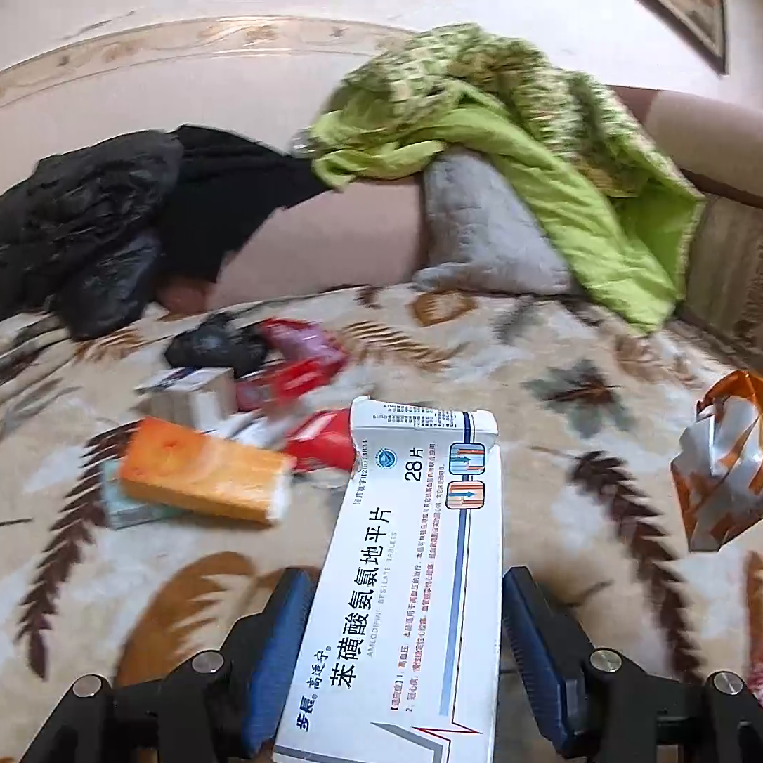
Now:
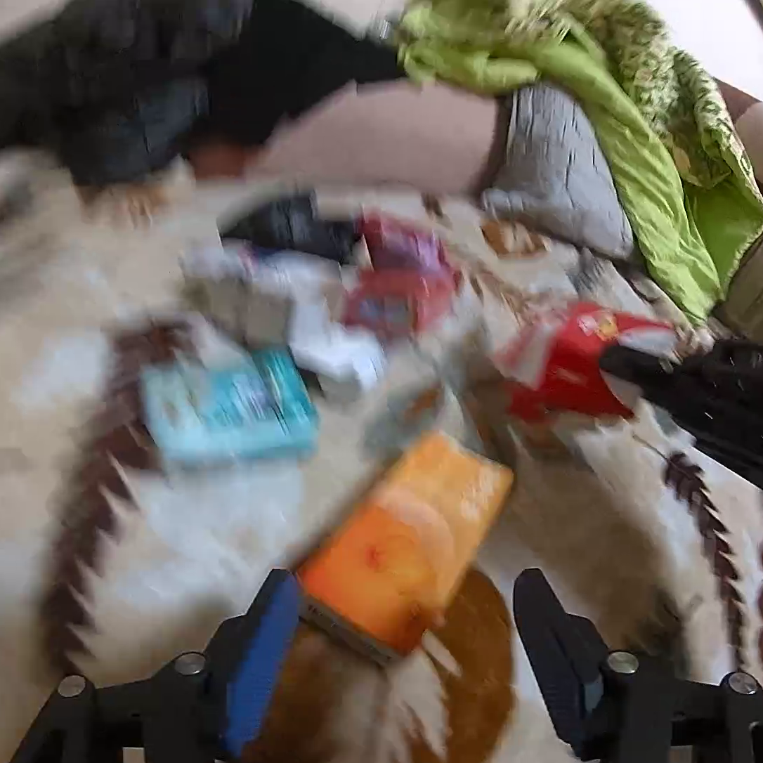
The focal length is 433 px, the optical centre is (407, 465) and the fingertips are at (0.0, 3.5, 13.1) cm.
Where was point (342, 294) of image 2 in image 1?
[234, 388]
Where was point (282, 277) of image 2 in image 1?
[188, 383]
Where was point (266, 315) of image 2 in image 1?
[183, 413]
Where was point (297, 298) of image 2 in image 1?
[195, 396]
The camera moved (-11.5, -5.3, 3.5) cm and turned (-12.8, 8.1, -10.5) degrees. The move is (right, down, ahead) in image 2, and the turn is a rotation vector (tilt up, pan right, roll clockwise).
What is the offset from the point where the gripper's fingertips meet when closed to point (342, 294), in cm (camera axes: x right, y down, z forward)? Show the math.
Match in image 1: (234, 388)
Lens distortion: too large to triangulate
Estimated depth: about 21.2 cm
Right of the camera: about -3.4 cm
Down from the camera: about -8.9 cm
Offset = (right, down, depth) - fingertips = (-3.4, -8.9, 21.2) - (0.0, 3.5, 13.1) = (-3.4, -12.4, 8.1) cm
Between the fingers? no
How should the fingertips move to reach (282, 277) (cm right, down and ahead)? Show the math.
Match in image 1: (188, 383)
Lens distortion: too large to triangulate
Estimated depth: about 20.2 cm
Right of the camera: about -6.4 cm
Down from the camera: about -9.7 cm
Offset = (right, down, depth) - fingertips = (-6.4, -9.7, 20.2) - (0.0, 3.5, 13.1) = (-6.4, -13.2, 7.1) cm
Between the fingers? no
